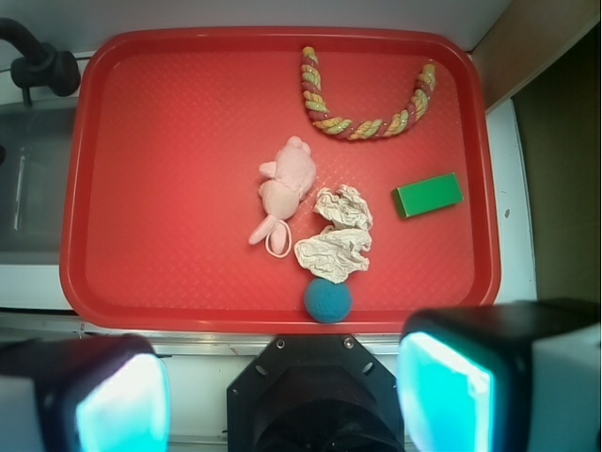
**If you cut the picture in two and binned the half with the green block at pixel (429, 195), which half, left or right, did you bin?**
right

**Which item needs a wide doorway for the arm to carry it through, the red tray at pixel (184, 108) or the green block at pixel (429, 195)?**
the red tray

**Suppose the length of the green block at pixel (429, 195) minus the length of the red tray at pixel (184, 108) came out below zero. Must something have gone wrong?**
no

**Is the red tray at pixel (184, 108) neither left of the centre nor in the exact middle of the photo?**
no

